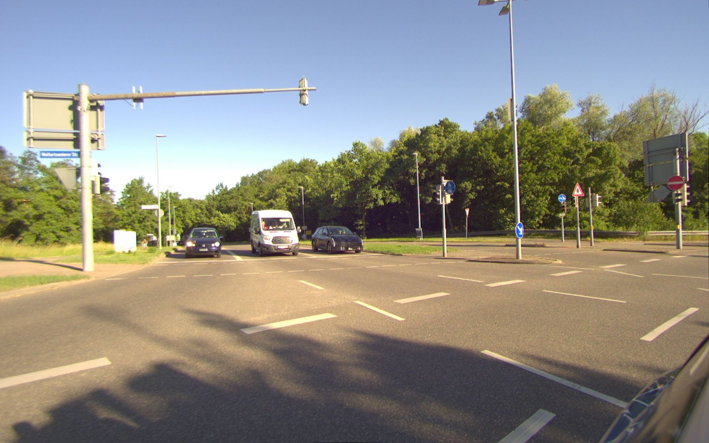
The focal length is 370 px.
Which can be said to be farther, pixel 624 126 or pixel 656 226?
pixel 624 126

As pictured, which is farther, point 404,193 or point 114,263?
point 404,193

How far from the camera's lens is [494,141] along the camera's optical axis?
37689 millimetres

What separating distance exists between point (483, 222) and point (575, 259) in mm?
26173

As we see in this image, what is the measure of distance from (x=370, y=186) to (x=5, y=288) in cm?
3536

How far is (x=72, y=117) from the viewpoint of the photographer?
37.8 ft

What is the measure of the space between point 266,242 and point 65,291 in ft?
34.8

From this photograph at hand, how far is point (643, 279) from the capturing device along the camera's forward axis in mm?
9378

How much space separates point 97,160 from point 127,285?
5586mm

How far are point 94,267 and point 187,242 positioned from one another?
5315mm

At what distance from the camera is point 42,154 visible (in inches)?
438

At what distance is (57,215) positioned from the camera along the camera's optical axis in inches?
2080

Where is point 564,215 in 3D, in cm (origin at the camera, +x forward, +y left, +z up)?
(3549, -2083, 20)

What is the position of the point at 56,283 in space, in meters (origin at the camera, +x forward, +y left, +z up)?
(8.14, 6.52, -1.42)

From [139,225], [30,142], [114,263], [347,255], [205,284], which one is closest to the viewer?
[205,284]

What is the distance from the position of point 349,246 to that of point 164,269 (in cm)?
962

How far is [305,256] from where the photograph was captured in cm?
1731

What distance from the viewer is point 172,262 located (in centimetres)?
1469

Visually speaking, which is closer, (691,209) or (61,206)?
(691,209)

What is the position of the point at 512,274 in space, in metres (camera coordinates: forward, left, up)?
(10.17, -4.52, -1.53)

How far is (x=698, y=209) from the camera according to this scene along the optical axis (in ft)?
126

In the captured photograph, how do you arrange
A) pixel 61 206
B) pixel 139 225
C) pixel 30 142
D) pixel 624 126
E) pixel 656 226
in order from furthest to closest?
pixel 139 225 → pixel 61 206 → pixel 624 126 → pixel 656 226 → pixel 30 142

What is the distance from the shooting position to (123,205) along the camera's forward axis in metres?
67.5
